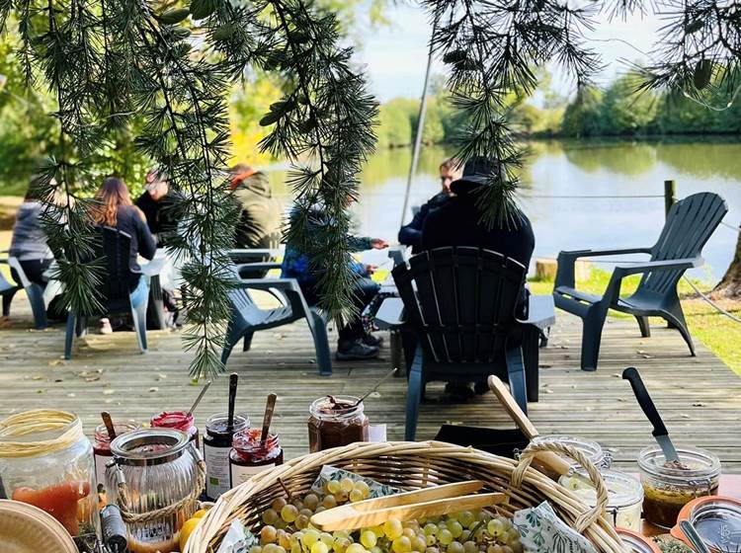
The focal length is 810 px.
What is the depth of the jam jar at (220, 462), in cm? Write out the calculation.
Edge pixels: (236, 414), (210, 500)
True span across the view ≈ 18.5 cm
Span in the image = √((236 − 210)² + (500 − 414)²) = 90 px
Depth = focal length × true span / span in the image = 810 × 18.5 / 90 = 166.5 cm
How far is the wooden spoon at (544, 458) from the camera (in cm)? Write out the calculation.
Edge pixels: (487, 378), (564, 475)
True span across the view ≈ 21.1 cm
Span in the image = √((564 − 487)² + (475 − 378)²) = 124 px
Depth = focal length × true span / span in the image = 810 × 21.1 / 124 = 137.8 cm
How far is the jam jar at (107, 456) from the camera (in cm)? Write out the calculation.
Edge pixels: (137, 421), (97, 485)
True span across the view ≈ 15.5 cm
Span in the image = √((137 − 97)² + (485 − 421)²) = 75 px
Depth = focal length × true span / span in the image = 810 × 15.5 / 75 = 167.4 cm
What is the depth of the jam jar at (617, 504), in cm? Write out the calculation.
Edge pixels: (558, 482), (643, 504)
True span across the view ≈ 15.5 cm
Span in the image = √((643 − 558)² + (504 − 482)²) = 88 px
Depth = focal length × true span / span in the image = 810 × 15.5 / 88 = 142.7 cm
